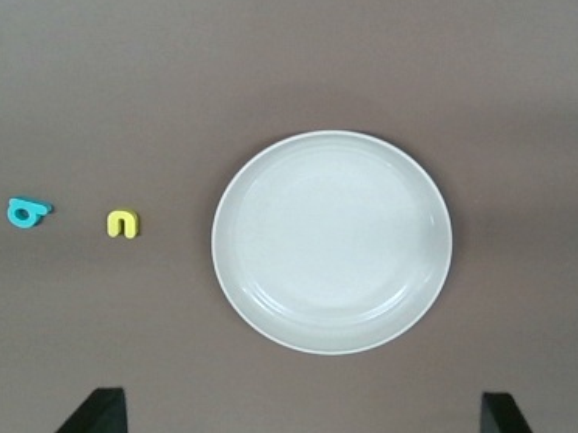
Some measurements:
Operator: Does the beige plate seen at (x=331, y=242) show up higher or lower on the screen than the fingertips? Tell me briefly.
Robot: In the photo, the beige plate seen at (x=331, y=242) appears higher than the fingertips.
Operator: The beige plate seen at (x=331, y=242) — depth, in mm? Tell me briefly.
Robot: Maybe 516 mm.
